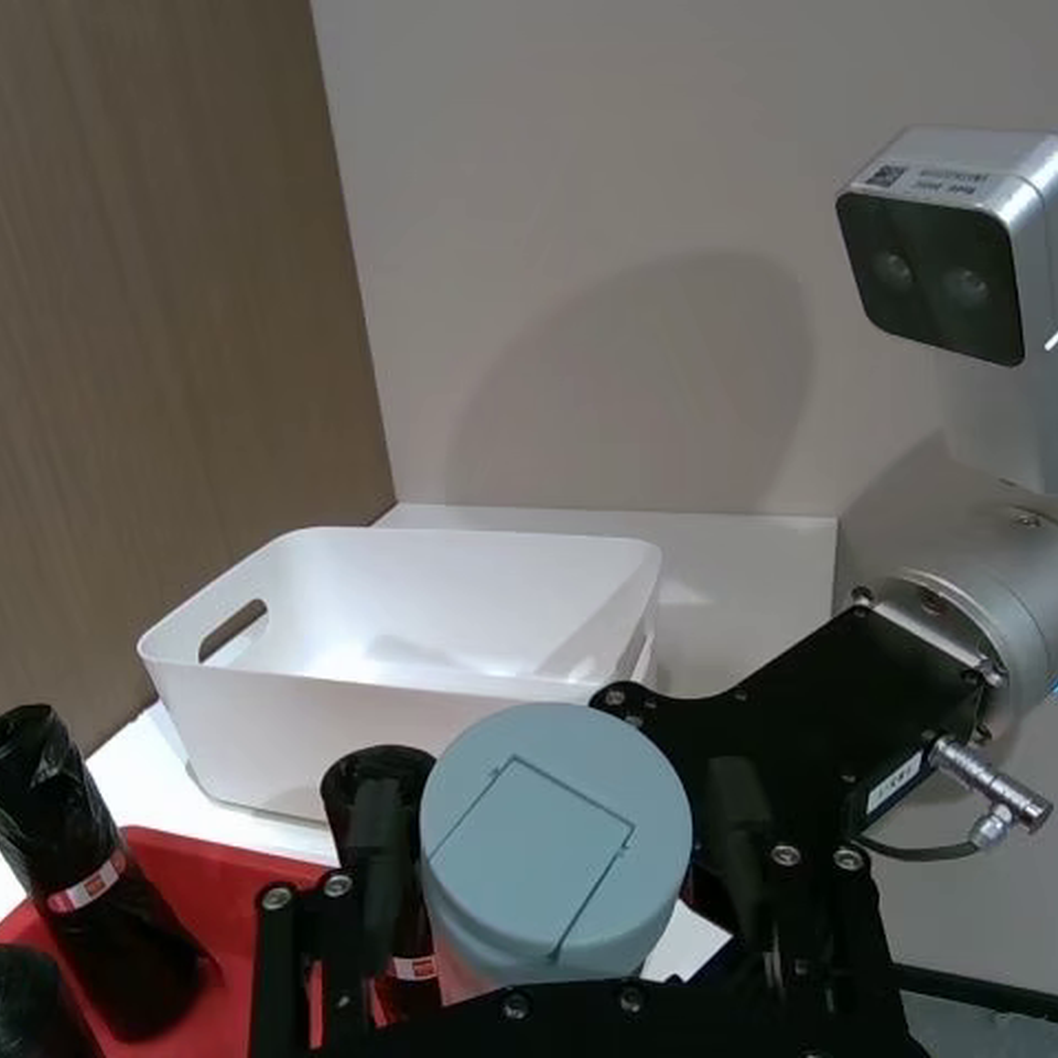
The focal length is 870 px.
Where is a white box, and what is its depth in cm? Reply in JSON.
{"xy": [395, 633], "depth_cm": 68.3}
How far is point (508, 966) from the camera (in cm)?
15.4
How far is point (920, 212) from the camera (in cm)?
17.4
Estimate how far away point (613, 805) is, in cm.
16.4
